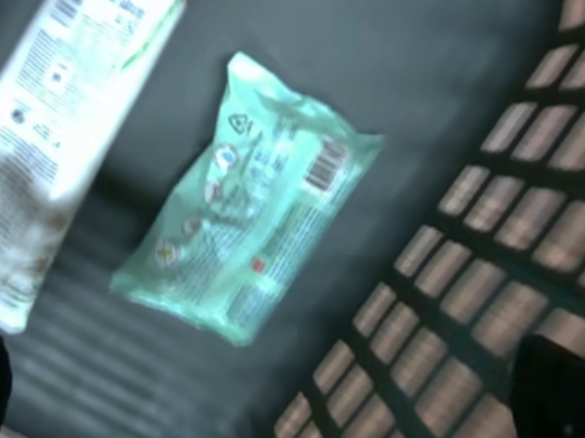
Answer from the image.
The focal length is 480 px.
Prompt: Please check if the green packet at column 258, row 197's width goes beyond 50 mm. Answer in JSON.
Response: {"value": true}

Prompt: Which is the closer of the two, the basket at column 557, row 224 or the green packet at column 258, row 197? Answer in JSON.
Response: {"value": "basket"}

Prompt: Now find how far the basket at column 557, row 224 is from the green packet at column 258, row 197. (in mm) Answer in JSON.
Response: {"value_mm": 126}

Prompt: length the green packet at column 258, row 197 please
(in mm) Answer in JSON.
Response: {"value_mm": 127}

